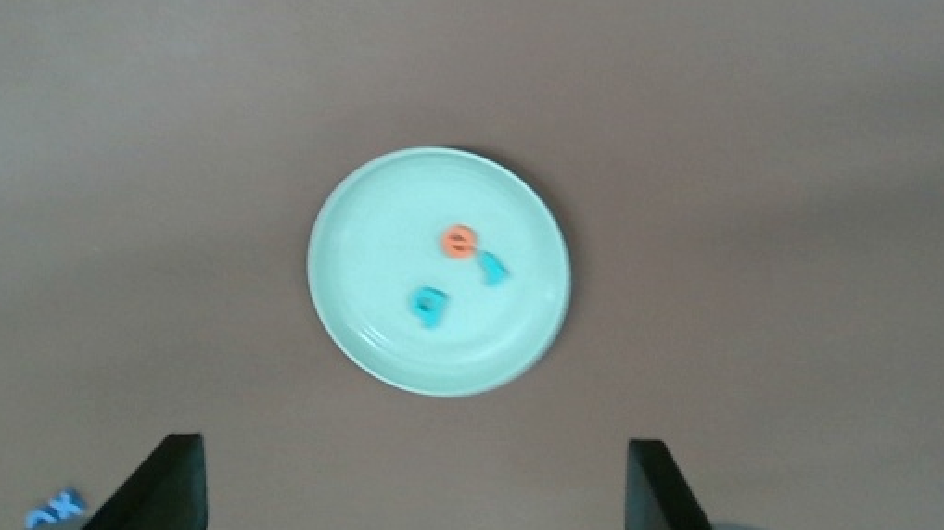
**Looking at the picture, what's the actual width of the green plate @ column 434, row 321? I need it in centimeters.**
19.8 cm

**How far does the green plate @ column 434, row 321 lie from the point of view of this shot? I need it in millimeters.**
569 mm

